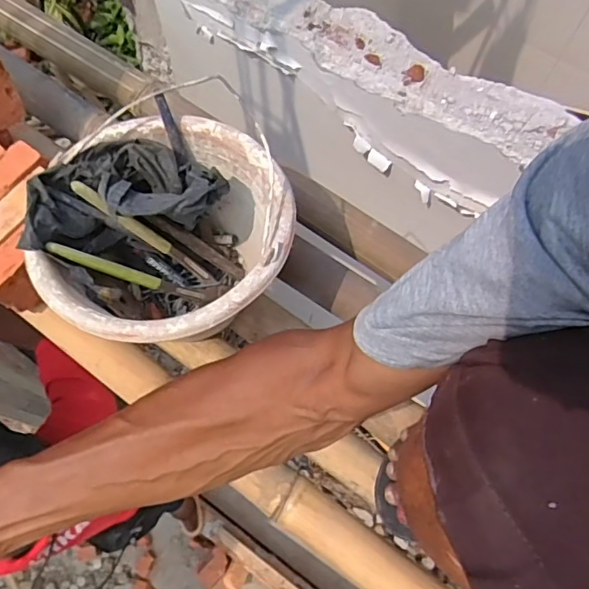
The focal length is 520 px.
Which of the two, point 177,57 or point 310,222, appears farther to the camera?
point 177,57

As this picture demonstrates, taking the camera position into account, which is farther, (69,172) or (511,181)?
(511,181)

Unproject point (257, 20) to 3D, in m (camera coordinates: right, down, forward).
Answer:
(-0.074, -0.552, 1.056)

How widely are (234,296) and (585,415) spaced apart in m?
0.35

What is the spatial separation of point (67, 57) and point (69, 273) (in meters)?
0.48

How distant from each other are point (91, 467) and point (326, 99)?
0.93 metres

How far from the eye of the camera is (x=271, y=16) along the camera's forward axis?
1.05m

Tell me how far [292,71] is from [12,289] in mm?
742

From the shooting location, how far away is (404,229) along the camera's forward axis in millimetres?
1254

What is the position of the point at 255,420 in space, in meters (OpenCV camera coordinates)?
(-0.025, 0.081, 0.338)

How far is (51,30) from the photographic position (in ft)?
2.68

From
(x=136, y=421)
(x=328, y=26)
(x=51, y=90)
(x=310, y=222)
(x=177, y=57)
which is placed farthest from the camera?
(x=177, y=57)

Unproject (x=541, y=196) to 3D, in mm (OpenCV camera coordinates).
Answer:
(106, -42, 224)

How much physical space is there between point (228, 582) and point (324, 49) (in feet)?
7.27

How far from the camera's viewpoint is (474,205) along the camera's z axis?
1060 millimetres

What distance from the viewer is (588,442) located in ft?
0.51

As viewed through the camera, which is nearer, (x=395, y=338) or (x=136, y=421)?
(x=395, y=338)

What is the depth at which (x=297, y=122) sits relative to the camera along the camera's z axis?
47.54 inches

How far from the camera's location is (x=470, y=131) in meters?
0.93

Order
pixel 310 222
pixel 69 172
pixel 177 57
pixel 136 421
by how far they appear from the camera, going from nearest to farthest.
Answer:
pixel 136 421 < pixel 69 172 < pixel 310 222 < pixel 177 57

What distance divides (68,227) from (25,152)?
19.1 centimetres

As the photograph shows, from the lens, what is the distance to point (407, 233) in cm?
126.8

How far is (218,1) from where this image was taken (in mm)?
1077
